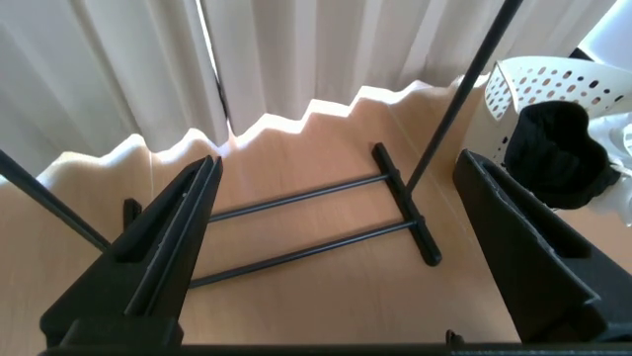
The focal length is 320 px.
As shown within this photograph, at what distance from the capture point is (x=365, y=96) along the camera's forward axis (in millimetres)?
1169

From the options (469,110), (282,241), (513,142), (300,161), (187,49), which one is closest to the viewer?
(513,142)

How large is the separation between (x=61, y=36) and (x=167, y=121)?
0.302 meters

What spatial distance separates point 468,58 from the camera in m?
1.111

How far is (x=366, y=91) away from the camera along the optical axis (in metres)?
1.154

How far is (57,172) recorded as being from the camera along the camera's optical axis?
94.7cm

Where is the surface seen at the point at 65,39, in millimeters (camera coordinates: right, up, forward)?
(-517, 288, 668)

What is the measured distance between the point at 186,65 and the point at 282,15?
0.268m

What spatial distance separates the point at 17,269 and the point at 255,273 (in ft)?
1.945

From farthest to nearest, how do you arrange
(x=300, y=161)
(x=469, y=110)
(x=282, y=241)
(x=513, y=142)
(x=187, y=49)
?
(x=469, y=110)
(x=300, y=161)
(x=282, y=241)
(x=187, y=49)
(x=513, y=142)

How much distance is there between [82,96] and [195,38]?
32.6 centimetres

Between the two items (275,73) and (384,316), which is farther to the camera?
(275,73)

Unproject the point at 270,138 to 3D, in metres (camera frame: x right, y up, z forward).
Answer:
(-0.141, 0.126, 1.068)

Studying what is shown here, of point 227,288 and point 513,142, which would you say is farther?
point 227,288

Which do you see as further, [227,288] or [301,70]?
[301,70]

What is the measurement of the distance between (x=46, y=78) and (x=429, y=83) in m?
1.141

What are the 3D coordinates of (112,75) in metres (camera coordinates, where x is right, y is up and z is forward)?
(-0.473, 0.239, 0.753)

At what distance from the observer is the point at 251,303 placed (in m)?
0.778

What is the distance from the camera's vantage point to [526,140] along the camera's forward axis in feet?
2.150

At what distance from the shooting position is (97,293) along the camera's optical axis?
0.114 meters

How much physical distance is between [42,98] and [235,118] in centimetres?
45.7

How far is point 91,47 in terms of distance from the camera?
2.278ft

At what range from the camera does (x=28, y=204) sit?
89.6cm
